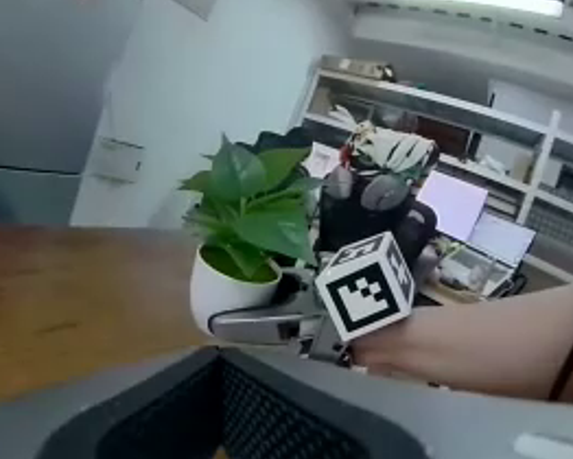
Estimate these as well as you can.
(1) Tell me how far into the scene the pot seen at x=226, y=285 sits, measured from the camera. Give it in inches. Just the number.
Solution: 11.6
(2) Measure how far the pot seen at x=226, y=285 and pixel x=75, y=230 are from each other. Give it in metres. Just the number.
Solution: 0.464
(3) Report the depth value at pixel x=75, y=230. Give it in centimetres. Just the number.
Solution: 57.6
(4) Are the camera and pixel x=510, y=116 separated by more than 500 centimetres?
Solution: nope
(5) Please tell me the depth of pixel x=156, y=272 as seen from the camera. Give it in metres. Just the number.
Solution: 0.582
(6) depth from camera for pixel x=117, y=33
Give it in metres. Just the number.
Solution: 0.905
